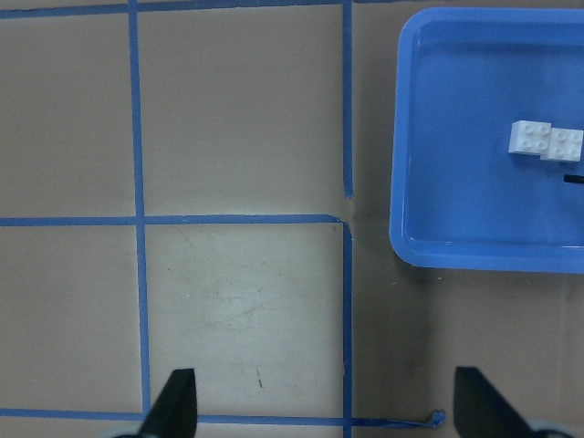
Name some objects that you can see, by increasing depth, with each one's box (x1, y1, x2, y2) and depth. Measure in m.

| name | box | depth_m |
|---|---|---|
| white toy brick | [541, 128, 584, 162] | 0.439 |
| white toy brick | [508, 120, 552, 155] | 0.441 |
| blue plastic tray | [391, 8, 584, 273] | 0.470 |

